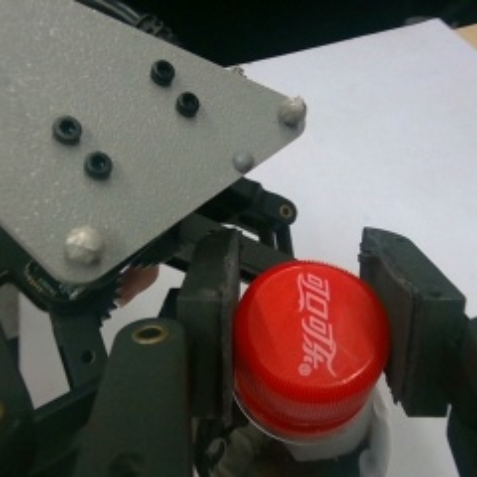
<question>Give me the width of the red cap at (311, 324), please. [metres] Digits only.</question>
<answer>0.028</answer>
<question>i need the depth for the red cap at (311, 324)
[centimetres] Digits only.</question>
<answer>7.9</answer>
